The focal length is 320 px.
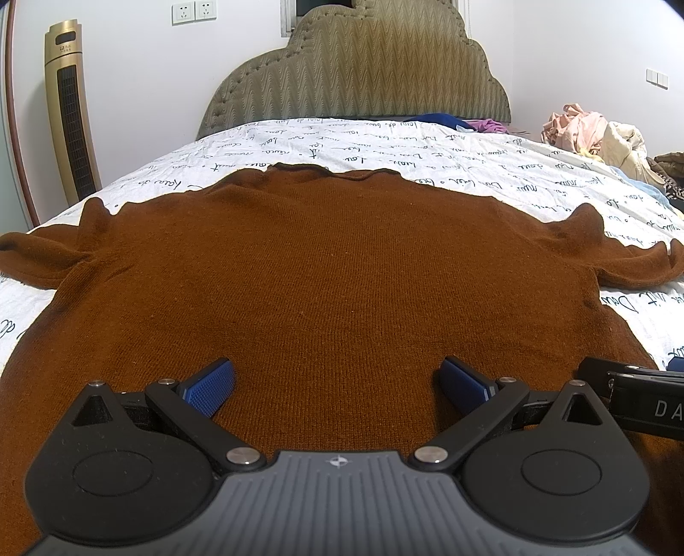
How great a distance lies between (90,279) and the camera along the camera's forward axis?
0.625 feet

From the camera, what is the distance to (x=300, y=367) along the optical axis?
0.150 metres

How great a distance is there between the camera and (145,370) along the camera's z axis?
0.463 feet

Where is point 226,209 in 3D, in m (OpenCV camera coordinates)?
(-0.110, -0.072, 0.290)

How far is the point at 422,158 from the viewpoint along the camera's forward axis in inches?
19.36

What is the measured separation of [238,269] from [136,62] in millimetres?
1185

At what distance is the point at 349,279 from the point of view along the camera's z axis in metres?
0.205

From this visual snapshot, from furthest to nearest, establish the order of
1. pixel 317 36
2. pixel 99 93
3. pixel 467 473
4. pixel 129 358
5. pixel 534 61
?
1. pixel 534 61
2. pixel 317 36
3. pixel 99 93
4. pixel 129 358
5. pixel 467 473

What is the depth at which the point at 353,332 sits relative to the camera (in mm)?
169

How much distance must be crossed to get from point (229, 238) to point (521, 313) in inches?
8.64

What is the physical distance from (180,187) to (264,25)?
3.644ft

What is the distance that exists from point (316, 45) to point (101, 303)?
1.354 m

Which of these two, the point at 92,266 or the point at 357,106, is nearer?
the point at 92,266

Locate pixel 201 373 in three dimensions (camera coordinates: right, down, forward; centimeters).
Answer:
(-5.4, 3.5, 11.3)

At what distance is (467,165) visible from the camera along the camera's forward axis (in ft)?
1.554

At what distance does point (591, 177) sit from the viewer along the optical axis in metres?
0.481

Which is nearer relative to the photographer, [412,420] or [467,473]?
[467,473]

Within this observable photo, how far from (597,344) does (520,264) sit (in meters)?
0.095

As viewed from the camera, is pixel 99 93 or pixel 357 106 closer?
pixel 99 93

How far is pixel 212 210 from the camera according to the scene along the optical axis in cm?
28.9

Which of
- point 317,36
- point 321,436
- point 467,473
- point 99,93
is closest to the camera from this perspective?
point 467,473

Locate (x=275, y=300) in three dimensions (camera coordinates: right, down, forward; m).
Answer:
(-0.038, 0.010, 0.187)

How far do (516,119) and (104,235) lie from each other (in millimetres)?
2739
